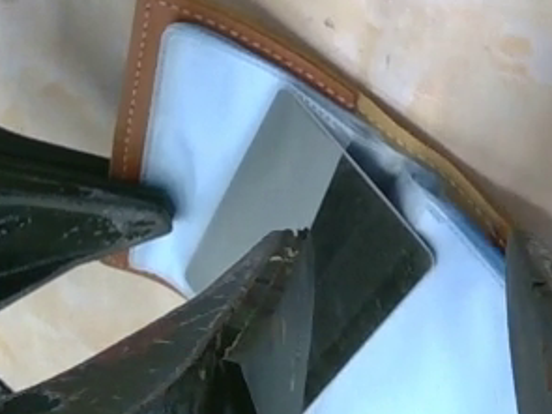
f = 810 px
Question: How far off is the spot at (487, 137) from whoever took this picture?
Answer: About 6.5 in.

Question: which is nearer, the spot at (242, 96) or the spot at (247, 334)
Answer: The spot at (247, 334).

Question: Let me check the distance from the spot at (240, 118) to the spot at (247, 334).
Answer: About 4.3 in.

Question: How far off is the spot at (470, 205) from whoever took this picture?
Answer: About 6.7 in.

